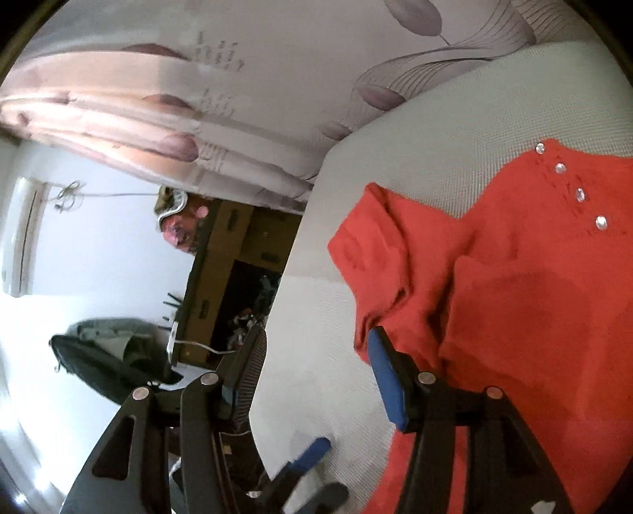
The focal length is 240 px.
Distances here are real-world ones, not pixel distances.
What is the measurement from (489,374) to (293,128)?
0.505 meters

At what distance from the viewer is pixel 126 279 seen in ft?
3.959

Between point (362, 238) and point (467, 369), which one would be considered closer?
point (467, 369)

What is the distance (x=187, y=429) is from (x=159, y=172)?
1.025 m

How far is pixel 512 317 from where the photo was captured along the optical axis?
103mm

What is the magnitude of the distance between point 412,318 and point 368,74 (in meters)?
0.321

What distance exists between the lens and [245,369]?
0.084 m

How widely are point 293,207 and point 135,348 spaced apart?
1176 mm

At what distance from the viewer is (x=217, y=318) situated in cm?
109.2

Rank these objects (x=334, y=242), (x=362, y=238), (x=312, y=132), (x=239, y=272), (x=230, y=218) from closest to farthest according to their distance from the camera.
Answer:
(x=362, y=238) < (x=334, y=242) < (x=312, y=132) < (x=230, y=218) < (x=239, y=272)

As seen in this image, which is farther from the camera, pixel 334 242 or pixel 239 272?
pixel 239 272

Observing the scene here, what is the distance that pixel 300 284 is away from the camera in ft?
1.376

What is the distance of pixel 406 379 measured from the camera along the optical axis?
73 mm

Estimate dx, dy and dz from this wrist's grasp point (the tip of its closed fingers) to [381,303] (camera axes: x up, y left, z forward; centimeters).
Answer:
(1.1, -4.5, 3.6)

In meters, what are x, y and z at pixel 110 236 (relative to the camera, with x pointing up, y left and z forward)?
(0.195, 1.289, 1.131)

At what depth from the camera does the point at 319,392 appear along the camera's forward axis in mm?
273

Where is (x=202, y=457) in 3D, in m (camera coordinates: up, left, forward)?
(-0.049, 0.029, 0.044)

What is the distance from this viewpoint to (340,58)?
23.7 cm

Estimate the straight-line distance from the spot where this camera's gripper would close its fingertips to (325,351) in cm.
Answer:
17.5

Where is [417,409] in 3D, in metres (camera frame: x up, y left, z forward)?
(-0.044, -0.032, 0.061)

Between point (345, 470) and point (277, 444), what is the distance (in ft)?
0.603

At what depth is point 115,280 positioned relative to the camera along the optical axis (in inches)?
46.04

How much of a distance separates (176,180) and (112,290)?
3.148 feet

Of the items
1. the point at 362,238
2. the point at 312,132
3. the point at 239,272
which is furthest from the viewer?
the point at 239,272

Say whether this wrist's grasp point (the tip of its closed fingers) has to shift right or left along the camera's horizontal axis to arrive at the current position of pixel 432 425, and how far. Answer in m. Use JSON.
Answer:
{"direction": "right", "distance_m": 0.031}

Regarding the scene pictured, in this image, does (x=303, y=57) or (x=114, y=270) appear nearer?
(x=303, y=57)

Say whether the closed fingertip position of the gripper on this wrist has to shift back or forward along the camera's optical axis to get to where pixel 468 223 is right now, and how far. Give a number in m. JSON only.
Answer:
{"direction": "forward", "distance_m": 0.021}
